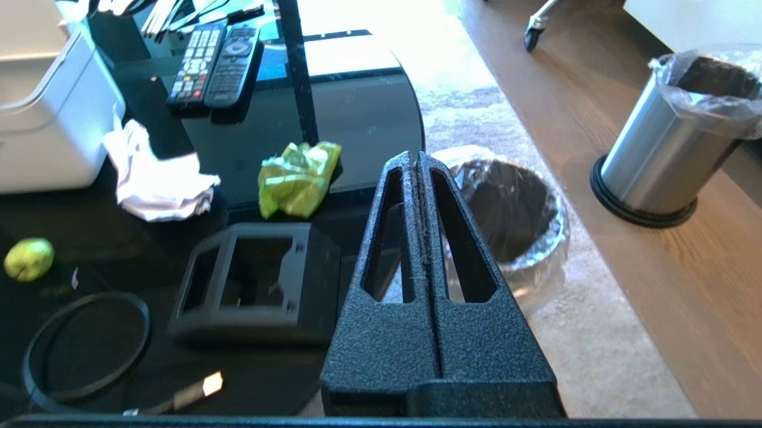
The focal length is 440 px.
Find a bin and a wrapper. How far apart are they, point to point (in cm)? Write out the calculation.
Bin: pixel (689, 142), depth ≈ 81.6 cm
Wrapper: pixel (512, 200), depth ≈ 69.6 cm
Offset in the image plane ≈ 38.7 cm
Depth offset = 81.6 − 69.6 = 12.0 cm
Distance = √(offset in the image plane² + depth offset²) = √(38.7² + 12.0²) = 40.5 cm
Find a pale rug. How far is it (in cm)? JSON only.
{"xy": [617, 383], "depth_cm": 76.2}
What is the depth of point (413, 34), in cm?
151.7
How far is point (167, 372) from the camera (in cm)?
34.7
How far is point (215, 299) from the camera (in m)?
0.347
